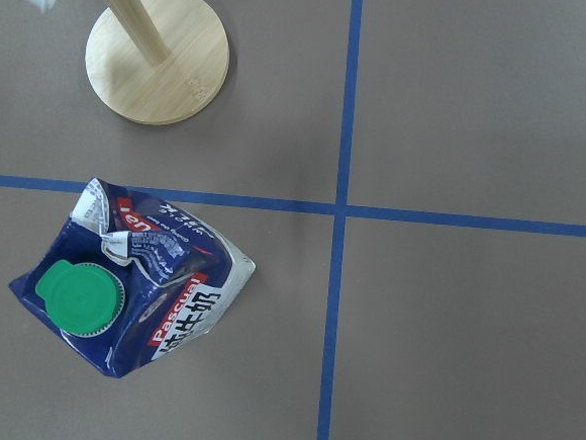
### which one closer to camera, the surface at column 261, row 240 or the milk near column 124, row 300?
the milk near column 124, row 300

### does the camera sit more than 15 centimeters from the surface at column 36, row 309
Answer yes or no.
yes

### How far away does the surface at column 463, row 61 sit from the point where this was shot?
42.3 centimeters

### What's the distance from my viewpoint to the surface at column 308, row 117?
41.8 centimeters

